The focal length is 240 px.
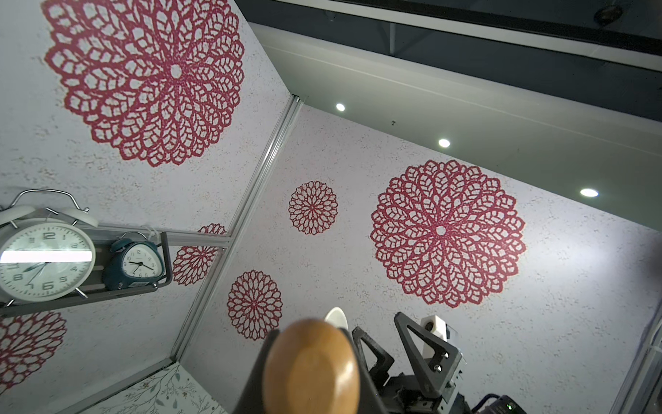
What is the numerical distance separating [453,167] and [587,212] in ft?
1.040

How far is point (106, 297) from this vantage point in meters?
0.380

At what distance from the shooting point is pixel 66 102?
0.323 metres

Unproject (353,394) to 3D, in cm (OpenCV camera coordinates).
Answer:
(0.6, 4.7, 6.7)

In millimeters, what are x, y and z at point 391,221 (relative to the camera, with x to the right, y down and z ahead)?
(175, 40, 740)

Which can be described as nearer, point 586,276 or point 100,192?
point 100,192

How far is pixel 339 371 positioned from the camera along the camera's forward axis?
6.9 cm

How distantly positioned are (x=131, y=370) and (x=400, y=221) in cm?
86.2

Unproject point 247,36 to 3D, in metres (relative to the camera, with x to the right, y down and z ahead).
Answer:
(-0.191, -0.366, 0.541)

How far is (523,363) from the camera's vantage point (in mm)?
628

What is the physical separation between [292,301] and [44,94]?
2.234 feet

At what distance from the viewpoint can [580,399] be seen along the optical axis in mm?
598

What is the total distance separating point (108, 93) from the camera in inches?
14.23

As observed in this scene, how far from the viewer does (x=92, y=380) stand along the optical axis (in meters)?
0.554

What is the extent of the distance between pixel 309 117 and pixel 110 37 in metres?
0.566

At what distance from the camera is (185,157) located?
20.87 inches

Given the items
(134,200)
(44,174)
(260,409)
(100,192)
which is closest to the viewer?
(260,409)

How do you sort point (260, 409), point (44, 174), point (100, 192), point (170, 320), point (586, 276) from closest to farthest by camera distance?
point (260, 409) < point (44, 174) < point (100, 192) < point (586, 276) < point (170, 320)

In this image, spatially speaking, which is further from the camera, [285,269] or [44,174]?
[285,269]

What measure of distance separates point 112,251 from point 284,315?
488 millimetres

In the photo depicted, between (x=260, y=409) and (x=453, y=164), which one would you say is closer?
(x=260, y=409)

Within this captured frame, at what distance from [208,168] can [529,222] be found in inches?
32.96

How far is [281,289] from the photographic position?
30.63 inches
